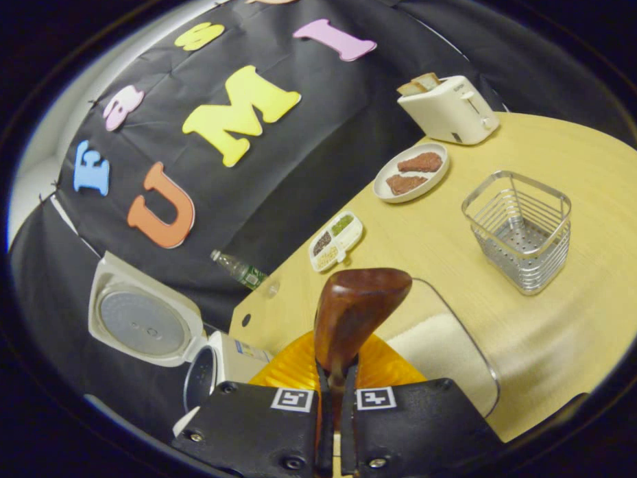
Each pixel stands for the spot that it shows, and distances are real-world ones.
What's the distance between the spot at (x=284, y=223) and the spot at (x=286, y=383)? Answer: 68.2 cm
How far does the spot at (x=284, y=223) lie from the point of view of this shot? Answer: 73.7 cm
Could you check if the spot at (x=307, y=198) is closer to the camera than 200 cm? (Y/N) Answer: Y
